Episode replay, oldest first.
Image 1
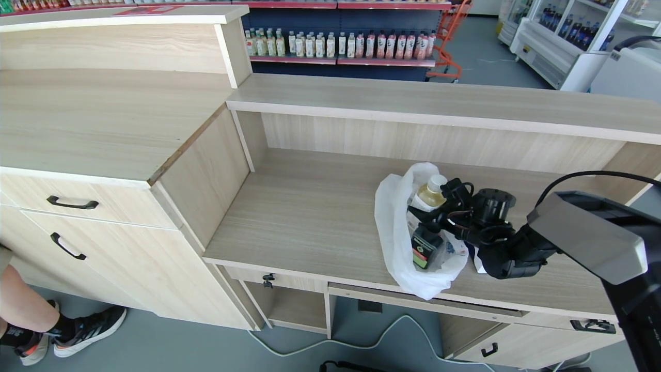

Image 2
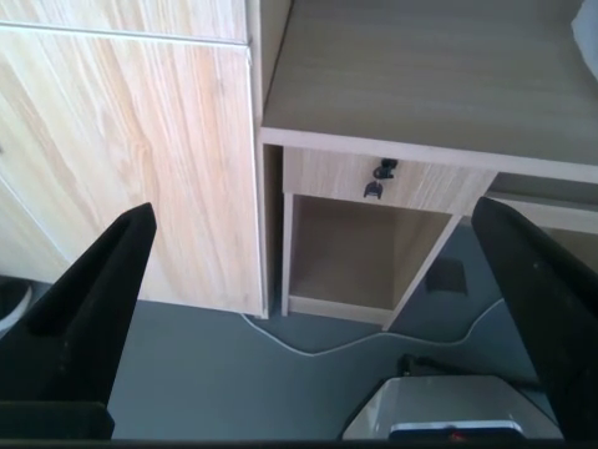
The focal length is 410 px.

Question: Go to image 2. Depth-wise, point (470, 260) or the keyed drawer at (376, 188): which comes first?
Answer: The keyed drawer at (376, 188)

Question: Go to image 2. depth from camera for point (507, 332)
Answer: 115.6cm

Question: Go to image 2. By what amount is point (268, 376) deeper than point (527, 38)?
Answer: 35.4cm

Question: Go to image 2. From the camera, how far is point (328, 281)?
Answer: 107.3cm

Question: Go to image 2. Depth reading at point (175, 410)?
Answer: 98.4cm

